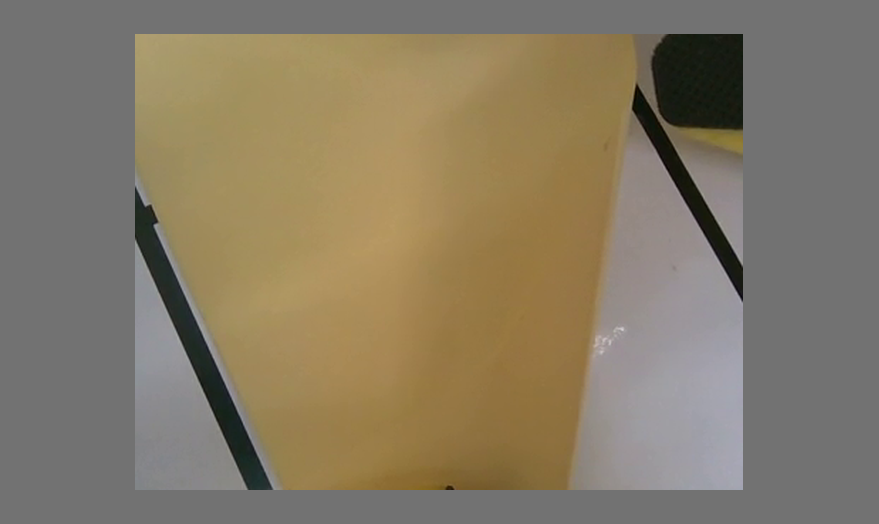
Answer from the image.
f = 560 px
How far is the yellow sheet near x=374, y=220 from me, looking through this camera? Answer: The range from the camera to the yellow sheet near x=374, y=220 is 0.110 m.
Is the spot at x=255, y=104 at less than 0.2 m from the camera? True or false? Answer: True
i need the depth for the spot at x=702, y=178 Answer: The spot at x=702, y=178 sits 0.114 m from the camera.
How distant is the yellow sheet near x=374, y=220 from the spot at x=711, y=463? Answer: The distance of the spot at x=711, y=463 from the yellow sheet near x=374, y=220 is about 0.079 m.
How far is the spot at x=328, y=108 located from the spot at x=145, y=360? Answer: Measured in 3D, the distance from the spot at x=328, y=108 to the spot at x=145, y=360 is 0.059 m.
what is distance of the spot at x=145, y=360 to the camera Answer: The depth of the spot at x=145, y=360 is 0.105 m.
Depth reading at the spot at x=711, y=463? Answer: The distance from the camera to the spot at x=711, y=463 comes out to 0.100 m.
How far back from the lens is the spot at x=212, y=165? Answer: The camera sees the spot at x=212, y=165 at a depth of 0.114 m.
